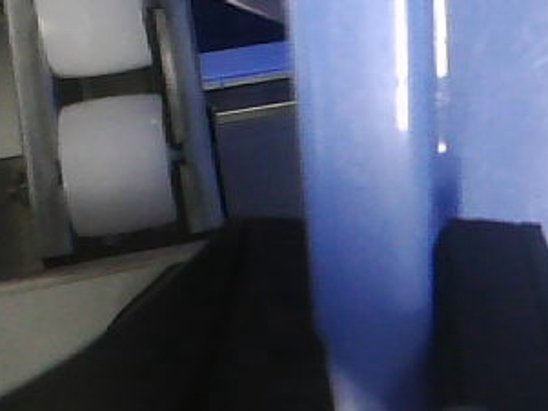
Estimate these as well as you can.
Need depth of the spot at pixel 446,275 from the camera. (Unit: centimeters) Approx. 9.7 cm
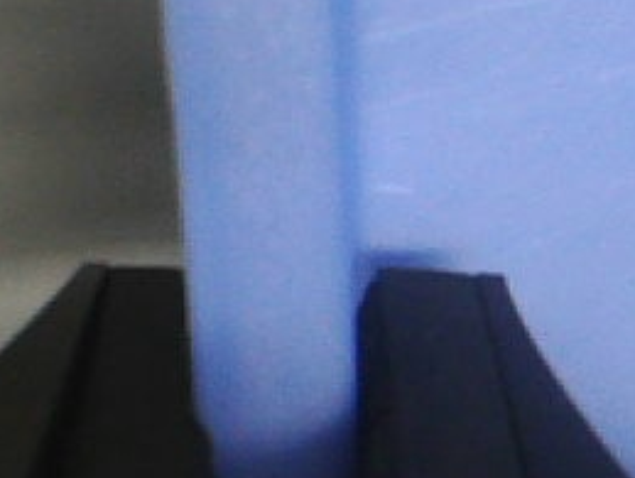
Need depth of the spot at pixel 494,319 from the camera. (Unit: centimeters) Approx. 10.7 cm
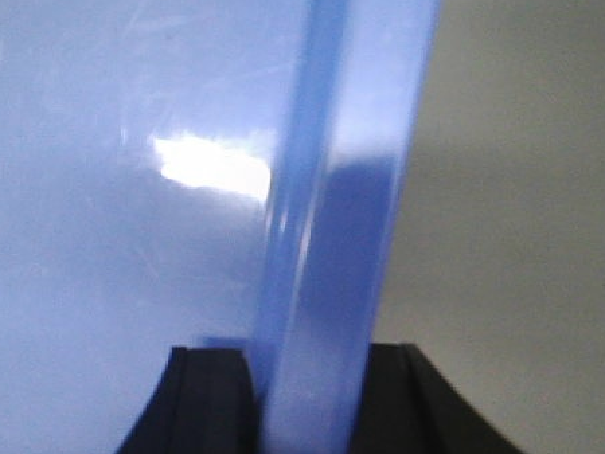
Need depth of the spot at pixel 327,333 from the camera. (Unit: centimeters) Approx. 9.7 cm
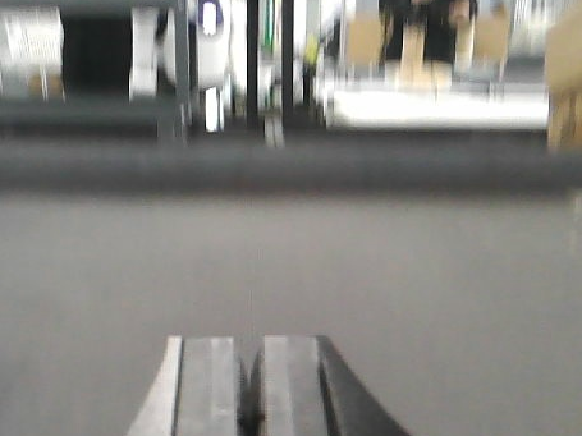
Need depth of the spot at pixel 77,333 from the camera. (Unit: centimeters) Approx. 53.3 cm
